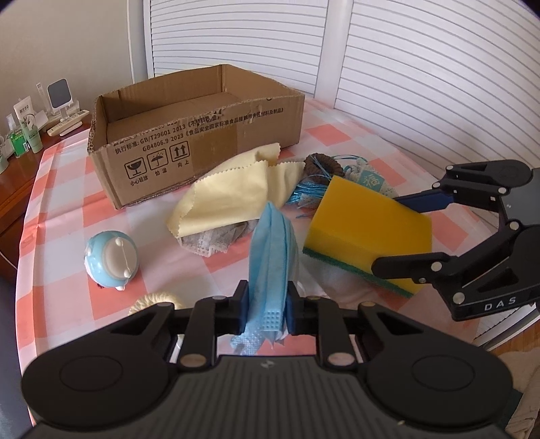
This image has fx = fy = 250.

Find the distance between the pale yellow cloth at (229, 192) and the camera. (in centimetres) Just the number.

22.2

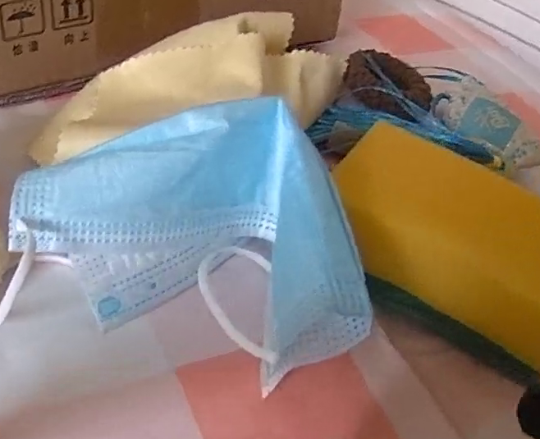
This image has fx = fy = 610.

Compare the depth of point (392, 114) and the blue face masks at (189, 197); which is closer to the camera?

blue face masks at (189, 197)

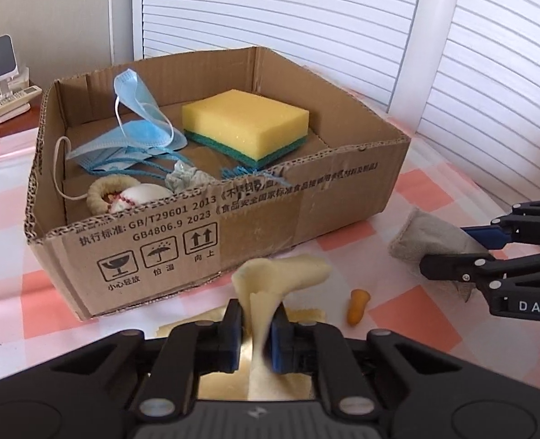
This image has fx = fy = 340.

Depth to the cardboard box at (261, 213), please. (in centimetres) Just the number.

19.6

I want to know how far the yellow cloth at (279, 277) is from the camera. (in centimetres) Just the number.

14.2

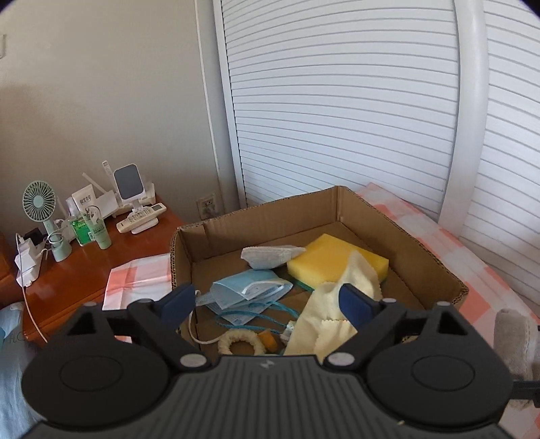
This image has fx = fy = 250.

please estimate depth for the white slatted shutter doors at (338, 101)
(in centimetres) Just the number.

49.1

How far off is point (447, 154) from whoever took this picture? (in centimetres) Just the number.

35.2

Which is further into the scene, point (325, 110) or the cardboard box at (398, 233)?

point (325, 110)

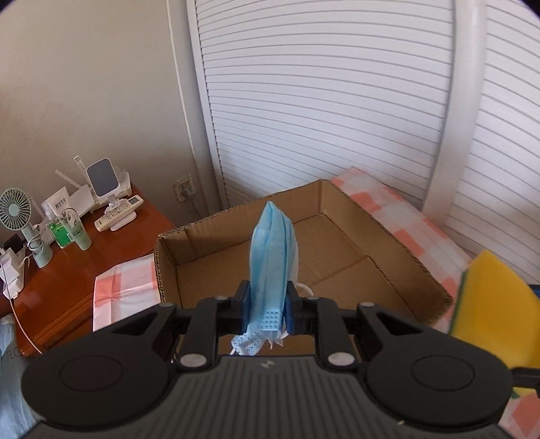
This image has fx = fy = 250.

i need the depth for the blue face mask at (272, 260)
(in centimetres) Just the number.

14.3

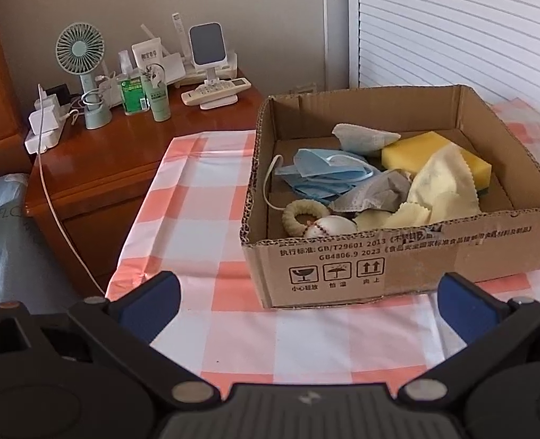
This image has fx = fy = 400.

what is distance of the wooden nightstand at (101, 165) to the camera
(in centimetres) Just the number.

61.8

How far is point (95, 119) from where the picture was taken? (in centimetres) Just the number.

71.6

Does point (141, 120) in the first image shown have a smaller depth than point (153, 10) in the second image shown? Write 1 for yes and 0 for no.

0

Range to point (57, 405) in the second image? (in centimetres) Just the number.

16.1

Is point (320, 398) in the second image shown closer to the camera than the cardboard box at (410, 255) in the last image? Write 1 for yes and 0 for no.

1

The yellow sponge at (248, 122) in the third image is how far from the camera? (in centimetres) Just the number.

26.6

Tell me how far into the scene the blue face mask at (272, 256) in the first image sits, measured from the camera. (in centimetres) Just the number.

14.4

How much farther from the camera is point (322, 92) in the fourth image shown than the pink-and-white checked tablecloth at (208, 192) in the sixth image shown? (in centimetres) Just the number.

7.3

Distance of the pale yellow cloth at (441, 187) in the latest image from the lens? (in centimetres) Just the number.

30.5

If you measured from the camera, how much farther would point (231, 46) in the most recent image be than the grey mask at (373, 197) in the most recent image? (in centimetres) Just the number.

60.7

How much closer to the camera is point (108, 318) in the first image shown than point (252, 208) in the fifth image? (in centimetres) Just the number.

17.4

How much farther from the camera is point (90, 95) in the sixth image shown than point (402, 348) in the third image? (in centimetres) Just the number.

61.3

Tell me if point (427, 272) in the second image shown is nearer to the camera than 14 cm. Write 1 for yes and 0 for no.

0

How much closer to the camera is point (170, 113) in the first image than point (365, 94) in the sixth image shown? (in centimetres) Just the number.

6.4

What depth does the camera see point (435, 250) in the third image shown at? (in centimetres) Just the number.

21.2

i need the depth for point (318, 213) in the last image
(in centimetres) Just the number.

35.3

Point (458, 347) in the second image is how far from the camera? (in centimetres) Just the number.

20.3

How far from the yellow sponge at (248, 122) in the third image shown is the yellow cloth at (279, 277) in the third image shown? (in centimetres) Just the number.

16.3

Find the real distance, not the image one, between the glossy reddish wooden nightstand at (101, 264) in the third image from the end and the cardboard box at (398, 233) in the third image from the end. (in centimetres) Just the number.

55.5

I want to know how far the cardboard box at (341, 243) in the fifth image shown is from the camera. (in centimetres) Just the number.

34.1

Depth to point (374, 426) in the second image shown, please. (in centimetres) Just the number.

17.3

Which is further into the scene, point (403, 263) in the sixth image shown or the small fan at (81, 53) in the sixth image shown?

small fan at (81, 53) in the sixth image shown

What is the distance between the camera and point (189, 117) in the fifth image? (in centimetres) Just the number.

79.5

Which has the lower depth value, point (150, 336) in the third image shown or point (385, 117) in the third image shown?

point (150, 336) in the third image shown

